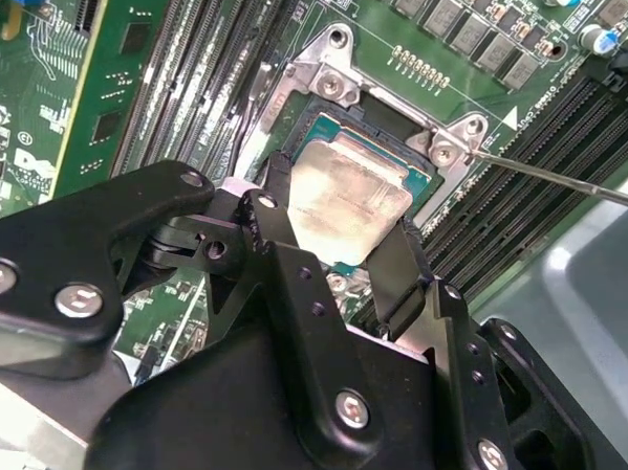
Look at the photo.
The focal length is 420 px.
From the lens, the cpu at (349, 197) is about fourteen centimetres away.
The cpu at (349, 197) lies at a distance from the spot at (208, 102) of about six centimetres.
Seen from the camera, the spot at (399, 52) lies at a depth of thirteen centimetres.
The spot at (576, 274) lies at roughly sixteen centimetres from the camera.
Measured point to point, the spot at (383, 281) and the spot at (575, 307) are eight centimetres apart.
Measured in 3D, the distance from the spot at (545, 90) to the spot at (399, 52) is five centimetres.
The 3D distance between the spot at (576, 274) and the spot at (299, 41) comes to fourteen centimetres.
